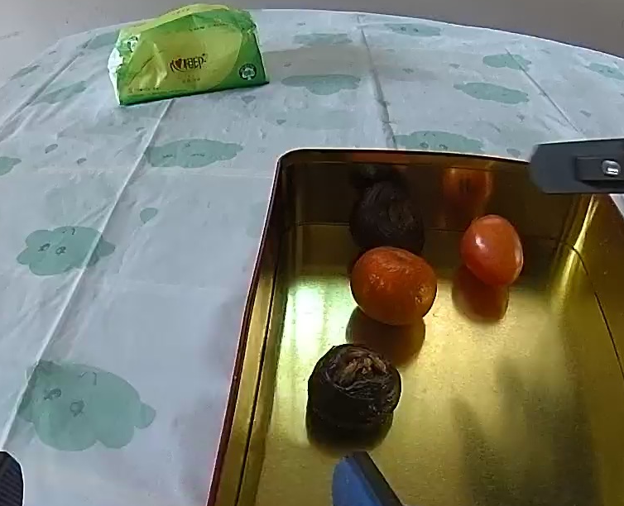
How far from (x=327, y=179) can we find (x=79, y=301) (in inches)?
5.62

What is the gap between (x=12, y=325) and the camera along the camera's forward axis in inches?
9.05

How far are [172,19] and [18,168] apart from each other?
0.186 meters

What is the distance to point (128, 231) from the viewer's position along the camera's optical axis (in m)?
0.286

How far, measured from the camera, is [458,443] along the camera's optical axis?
187 mm

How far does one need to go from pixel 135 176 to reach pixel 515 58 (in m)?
0.435

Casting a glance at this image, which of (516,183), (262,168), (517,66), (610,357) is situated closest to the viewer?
(610,357)

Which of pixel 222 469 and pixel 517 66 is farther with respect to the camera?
pixel 517 66

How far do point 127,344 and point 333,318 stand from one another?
3.80 inches

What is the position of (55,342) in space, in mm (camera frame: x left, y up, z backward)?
(124, -42, -222)

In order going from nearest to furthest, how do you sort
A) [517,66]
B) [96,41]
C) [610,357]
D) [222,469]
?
[222,469] < [610,357] < [517,66] < [96,41]

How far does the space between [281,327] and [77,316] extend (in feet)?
0.341

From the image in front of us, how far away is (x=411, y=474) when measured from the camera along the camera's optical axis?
6.97 inches

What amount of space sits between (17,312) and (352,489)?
0.704 feet

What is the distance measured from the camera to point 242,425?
0.510 feet

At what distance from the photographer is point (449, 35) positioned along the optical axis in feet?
1.837

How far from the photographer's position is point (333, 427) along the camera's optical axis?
0.192 meters

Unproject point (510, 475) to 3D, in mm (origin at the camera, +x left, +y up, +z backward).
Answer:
(-82, -81, -176)

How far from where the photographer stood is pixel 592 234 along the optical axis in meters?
0.248

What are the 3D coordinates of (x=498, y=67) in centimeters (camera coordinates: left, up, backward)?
(-20.4, 19.5, -48.8)

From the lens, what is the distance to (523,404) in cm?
20.0

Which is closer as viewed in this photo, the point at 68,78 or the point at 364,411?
the point at 364,411

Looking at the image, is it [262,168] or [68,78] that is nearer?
[262,168]
